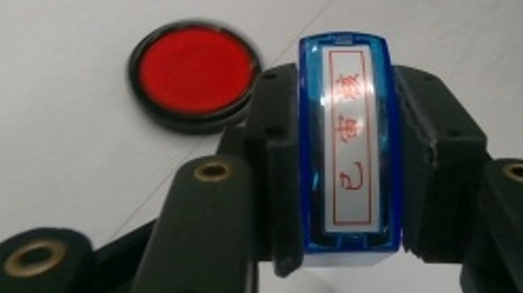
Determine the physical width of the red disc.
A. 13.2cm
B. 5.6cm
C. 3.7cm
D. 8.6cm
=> B.
